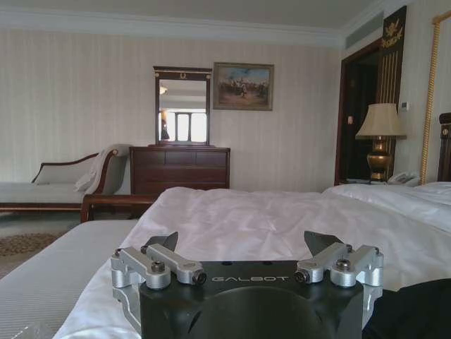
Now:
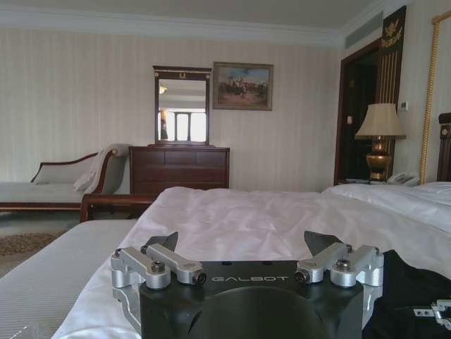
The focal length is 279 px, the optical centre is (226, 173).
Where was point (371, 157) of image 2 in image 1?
[371, 157]
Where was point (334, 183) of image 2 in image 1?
[334, 184]
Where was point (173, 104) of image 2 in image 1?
[174, 104]
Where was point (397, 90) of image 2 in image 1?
[398, 90]
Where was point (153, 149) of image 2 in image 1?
[153, 149]
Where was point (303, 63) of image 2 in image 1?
[303, 64]
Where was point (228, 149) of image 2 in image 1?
[229, 149]
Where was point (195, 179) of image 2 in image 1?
[196, 179]
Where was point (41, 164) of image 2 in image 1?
[42, 164]
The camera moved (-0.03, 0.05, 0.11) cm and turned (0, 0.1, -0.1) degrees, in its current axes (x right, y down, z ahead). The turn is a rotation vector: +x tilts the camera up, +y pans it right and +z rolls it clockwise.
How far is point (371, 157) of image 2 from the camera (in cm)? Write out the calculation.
Same point in image 1: (371, 157)
Lens distortion: small
Corrected for the turn = (371, 157) rotated by (0, -0.1, 0.1) degrees = (370, 157)
Disparity in x = 370 - 371 = -1 px, too small to triangulate
Depth ≈ 264.2 cm
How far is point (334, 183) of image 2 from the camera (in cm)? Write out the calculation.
Same point in image 1: (334, 184)
Lens distortion: small
Corrected for the turn = (334, 184) rotated by (0, -0.1, 0.1) degrees = (333, 184)
Disparity in x = 333 - 334 = -1 px, too small to triangulate
Depth ≈ 393.8 cm
